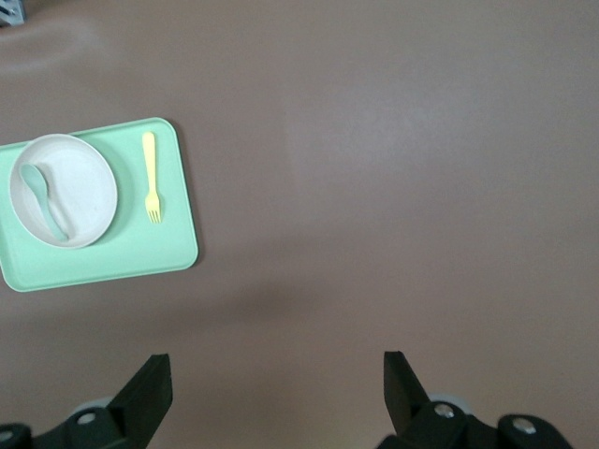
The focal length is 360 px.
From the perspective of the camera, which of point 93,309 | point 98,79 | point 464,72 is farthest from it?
point 93,309

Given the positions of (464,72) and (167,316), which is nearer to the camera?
(464,72)

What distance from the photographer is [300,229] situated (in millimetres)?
620

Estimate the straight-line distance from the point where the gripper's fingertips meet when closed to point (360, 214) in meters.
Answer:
0.46

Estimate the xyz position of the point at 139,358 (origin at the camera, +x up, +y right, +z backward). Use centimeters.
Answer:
(-25.0, -30.5, -67.7)

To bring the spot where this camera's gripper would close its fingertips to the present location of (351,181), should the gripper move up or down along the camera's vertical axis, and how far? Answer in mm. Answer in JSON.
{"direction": "up", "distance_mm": 135}

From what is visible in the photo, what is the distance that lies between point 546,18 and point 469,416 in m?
0.66

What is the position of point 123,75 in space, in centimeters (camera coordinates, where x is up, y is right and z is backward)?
(25.8, -30.6, -61.4)

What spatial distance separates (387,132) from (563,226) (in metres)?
0.32

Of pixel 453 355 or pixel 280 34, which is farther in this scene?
pixel 453 355

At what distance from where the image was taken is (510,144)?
1.882 feet

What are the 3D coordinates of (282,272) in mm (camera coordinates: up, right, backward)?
(-81, -34, -632)

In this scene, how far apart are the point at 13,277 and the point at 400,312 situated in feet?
2.33

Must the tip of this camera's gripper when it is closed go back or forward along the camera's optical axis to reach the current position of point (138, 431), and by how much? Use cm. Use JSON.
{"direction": "back", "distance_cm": 4.5}

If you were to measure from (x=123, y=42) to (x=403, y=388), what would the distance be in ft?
2.28

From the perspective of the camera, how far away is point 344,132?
594mm

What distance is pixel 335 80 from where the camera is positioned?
1.920 feet

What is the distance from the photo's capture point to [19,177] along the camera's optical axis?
2.090 ft

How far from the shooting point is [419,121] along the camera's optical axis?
58.2 cm

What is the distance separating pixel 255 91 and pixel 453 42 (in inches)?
12.73

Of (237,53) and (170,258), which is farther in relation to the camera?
(170,258)

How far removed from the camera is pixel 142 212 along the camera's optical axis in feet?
2.09

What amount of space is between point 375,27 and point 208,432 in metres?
0.78

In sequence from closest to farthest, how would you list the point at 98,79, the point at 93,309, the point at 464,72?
the point at 464,72 → the point at 98,79 → the point at 93,309

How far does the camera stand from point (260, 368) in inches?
25.91

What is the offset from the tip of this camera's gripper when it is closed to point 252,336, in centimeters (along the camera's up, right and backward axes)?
(-13.9, -7.9, -48.8)

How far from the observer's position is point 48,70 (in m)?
0.62
